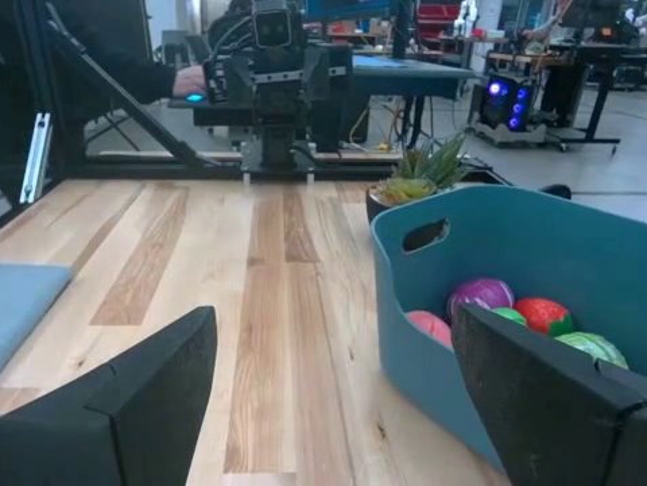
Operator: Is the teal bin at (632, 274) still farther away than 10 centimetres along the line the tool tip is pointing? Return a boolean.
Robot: true
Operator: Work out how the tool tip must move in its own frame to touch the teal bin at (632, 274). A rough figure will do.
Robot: 24 centimetres right, then 8 centimetres down, then 20 centimetres forward
